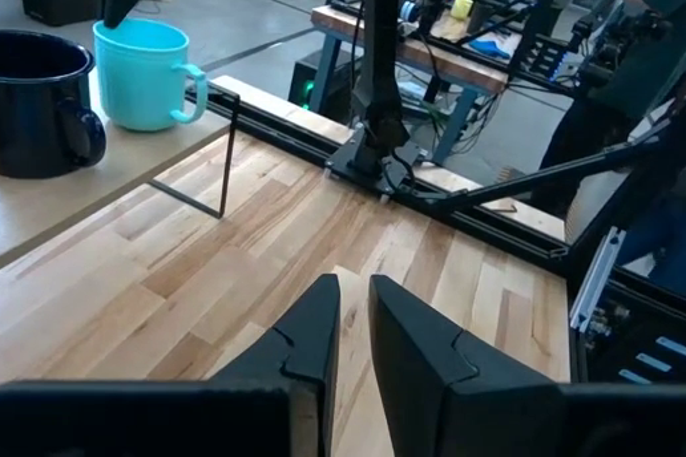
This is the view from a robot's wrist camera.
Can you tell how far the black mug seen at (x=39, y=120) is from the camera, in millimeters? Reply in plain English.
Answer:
The black mug seen at (x=39, y=120) lies at roughly 328 mm from the camera.
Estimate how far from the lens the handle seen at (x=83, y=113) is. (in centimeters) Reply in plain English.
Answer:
The camera sees the handle seen at (x=83, y=113) at a depth of 33.5 cm.
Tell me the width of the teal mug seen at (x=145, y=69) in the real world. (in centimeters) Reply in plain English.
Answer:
The teal mug seen at (x=145, y=69) has a width of 10.0 cm.
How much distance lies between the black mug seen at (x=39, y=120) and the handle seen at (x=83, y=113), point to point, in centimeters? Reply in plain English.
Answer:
Measured point to point, the black mug seen at (x=39, y=120) and the handle seen at (x=83, y=113) are 3.2 cm apart.
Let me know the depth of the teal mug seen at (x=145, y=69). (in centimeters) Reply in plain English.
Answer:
The depth of the teal mug seen at (x=145, y=69) is 40.9 cm.
